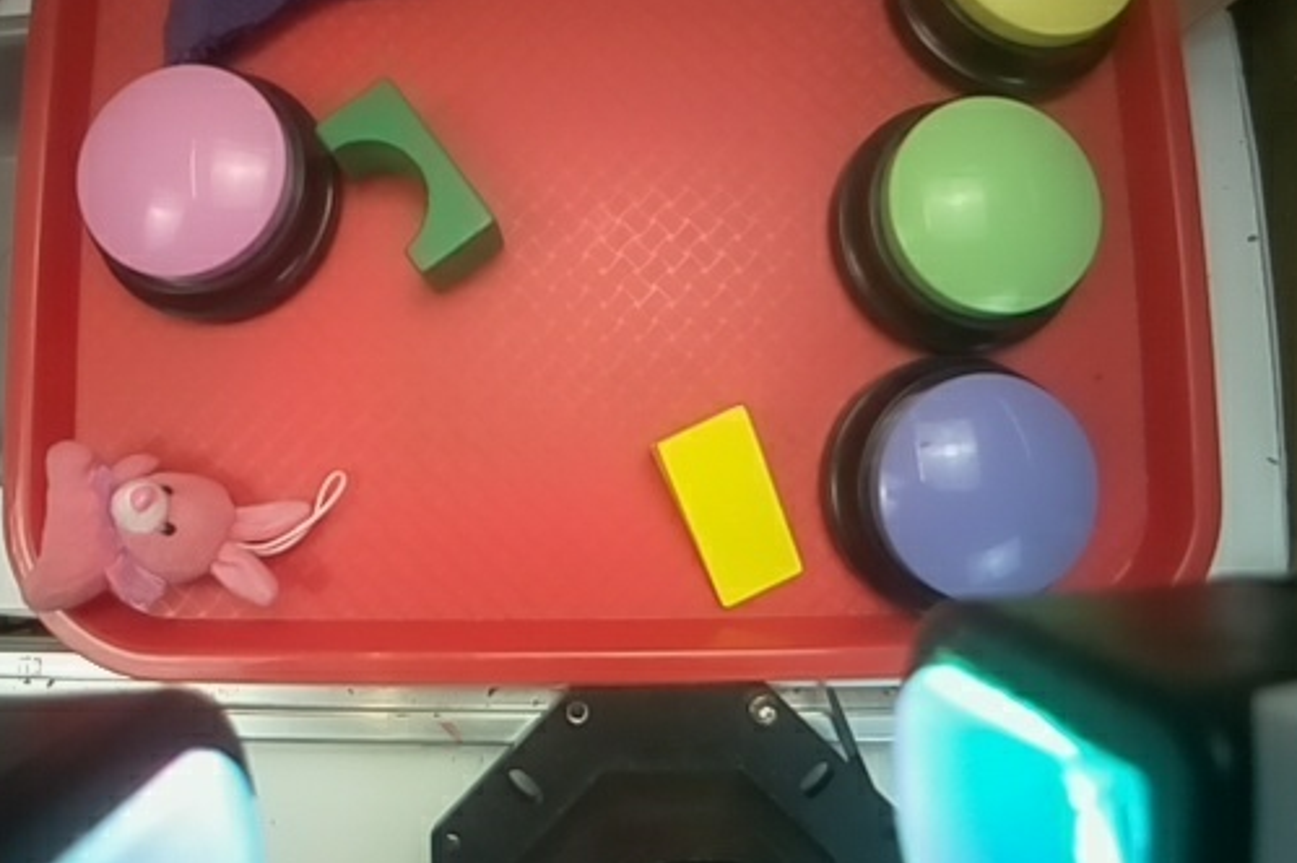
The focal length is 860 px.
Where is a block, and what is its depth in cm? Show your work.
Position in the image: (430, 175)
Edges: (351, 103), (472, 265)
Size in pixels = sqrt((472 - 351)^2 + (265 - 103)^2) = 202 px
Actual size: about 6.6 cm
Depth = focal length * actual size / size in pixels = 860 * 6.6 / 202 = 28.1 cm
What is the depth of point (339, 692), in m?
0.288
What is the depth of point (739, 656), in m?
0.279
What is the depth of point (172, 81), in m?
0.269
